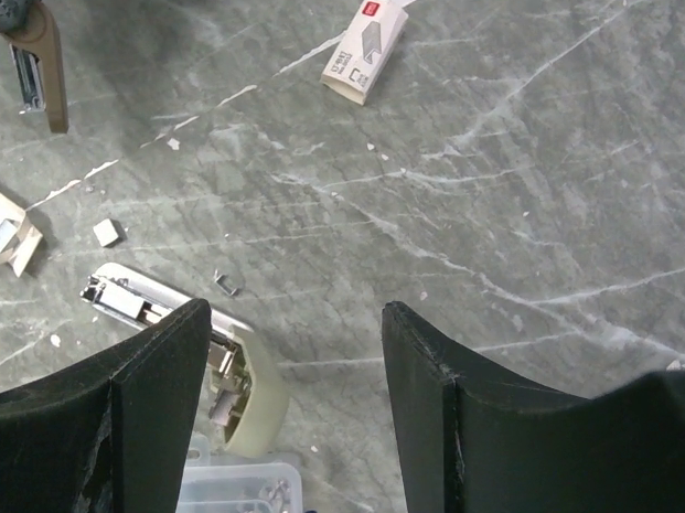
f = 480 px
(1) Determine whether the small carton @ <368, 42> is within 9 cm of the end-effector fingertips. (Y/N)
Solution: N
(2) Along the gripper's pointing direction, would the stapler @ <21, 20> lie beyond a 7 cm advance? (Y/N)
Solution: Y
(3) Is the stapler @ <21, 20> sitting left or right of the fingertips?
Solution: left
